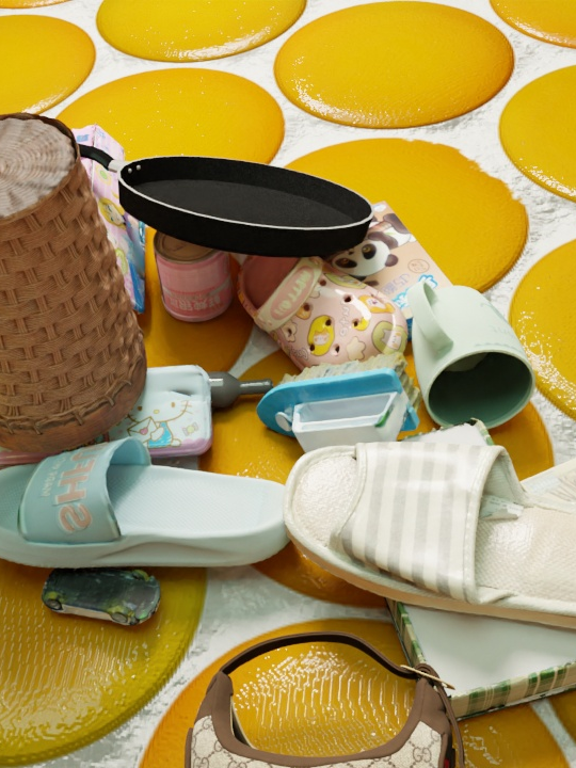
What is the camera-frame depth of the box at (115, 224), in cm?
94.1
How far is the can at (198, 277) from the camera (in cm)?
88.7
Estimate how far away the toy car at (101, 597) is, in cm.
70.6
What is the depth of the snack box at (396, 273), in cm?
88.6
